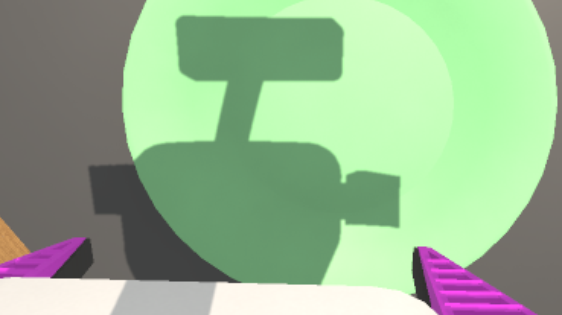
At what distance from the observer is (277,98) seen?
245 mm

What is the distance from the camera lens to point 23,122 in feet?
0.888

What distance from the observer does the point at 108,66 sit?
25.4 centimetres

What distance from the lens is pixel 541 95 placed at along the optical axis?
0.210 meters

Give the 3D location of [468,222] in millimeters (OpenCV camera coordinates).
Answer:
(92, 32, 242)

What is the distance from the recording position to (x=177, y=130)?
0.246 metres

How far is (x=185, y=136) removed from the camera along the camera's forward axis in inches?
9.79

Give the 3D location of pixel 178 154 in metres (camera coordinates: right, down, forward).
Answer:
(-0.048, -0.002, 0.250)

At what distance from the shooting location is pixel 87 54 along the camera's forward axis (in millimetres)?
253

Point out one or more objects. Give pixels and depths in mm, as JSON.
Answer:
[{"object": "plate", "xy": [338, 92], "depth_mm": 240}]

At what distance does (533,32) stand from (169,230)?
207mm

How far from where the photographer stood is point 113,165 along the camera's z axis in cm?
27.3

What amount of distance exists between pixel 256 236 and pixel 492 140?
0.126 meters
